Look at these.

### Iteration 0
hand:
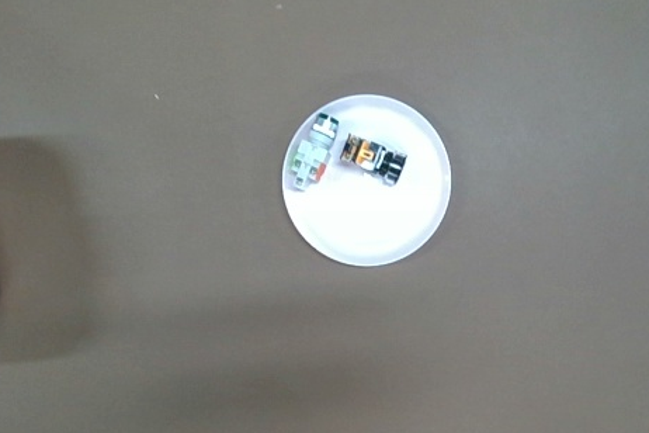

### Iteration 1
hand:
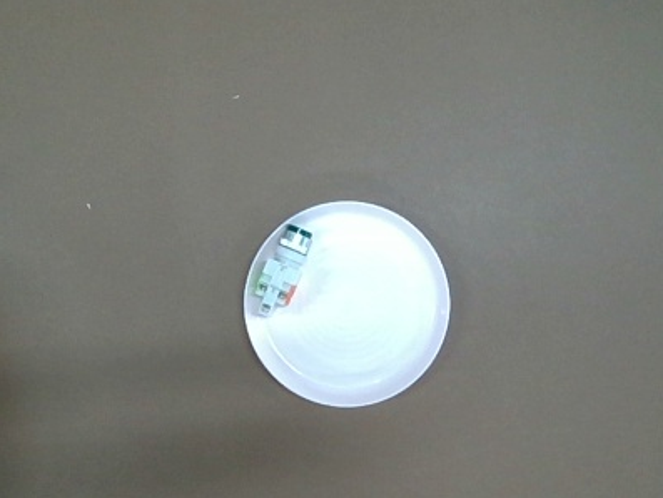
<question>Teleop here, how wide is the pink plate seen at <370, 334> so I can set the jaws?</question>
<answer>18.5 centimetres.</answer>
